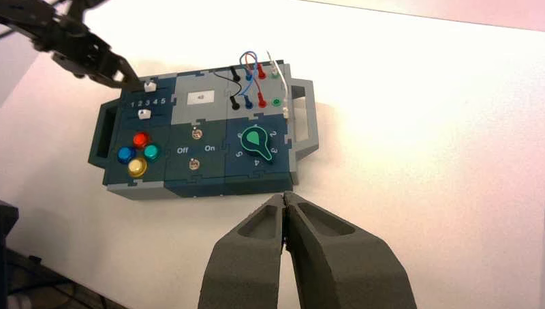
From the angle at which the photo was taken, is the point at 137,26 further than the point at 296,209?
Yes

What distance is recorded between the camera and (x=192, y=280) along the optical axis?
1.601ft

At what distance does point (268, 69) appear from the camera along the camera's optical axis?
0.506 meters

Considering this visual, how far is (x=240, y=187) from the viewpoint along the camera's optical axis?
1.542ft

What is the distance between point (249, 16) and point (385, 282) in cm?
70.2

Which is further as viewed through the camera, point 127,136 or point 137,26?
point 137,26

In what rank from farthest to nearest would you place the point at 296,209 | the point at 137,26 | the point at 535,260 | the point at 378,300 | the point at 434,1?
the point at 137,26 → the point at 434,1 → the point at 535,260 → the point at 296,209 → the point at 378,300

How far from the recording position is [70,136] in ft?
2.065

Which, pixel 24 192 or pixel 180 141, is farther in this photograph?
pixel 24 192

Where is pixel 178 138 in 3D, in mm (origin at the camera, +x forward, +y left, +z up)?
(483, 157, 26)

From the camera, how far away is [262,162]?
0.447 meters

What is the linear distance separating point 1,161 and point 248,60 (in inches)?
23.48

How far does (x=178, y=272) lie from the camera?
0.495 m

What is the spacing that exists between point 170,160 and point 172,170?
1.7 centimetres

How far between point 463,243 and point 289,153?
0.989 feet

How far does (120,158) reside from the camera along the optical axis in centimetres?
47.4

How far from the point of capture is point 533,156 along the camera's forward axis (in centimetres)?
47.8

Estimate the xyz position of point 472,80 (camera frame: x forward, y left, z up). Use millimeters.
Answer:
(538, -372, 138)

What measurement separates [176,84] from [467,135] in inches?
20.58

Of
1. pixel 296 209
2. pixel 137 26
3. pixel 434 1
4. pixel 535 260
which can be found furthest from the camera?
pixel 137 26

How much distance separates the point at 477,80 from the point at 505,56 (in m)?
0.076

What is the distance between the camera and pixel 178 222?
526 millimetres

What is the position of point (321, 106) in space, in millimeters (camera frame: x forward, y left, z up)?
(564, -95, 93)
